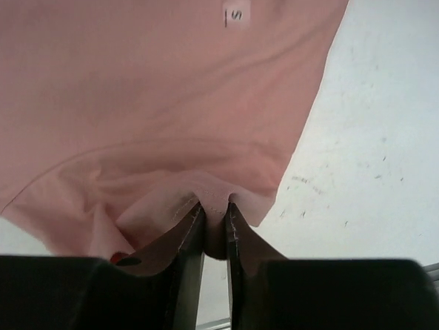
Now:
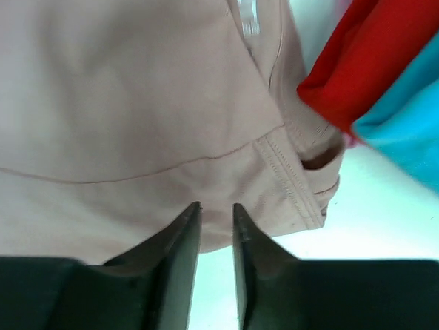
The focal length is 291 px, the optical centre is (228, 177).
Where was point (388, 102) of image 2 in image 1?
out of view
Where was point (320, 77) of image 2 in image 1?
out of view
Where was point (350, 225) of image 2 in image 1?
[394, 22]
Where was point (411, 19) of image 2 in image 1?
out of view
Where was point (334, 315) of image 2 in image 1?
on the gripper
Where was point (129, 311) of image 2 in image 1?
on the gripper
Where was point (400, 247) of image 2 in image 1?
out of view
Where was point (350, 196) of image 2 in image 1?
out of view
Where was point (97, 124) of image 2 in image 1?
out of view
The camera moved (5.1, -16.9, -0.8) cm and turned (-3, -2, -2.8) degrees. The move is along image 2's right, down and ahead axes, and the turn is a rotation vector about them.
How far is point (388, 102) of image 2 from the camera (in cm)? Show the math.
In image 1: out of view, so can't triangulate
Depth ≈ 11.9 cm
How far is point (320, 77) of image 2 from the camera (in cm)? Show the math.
In image 1: out of view, so can't triangulate
Depth ≈ 14.3 cm
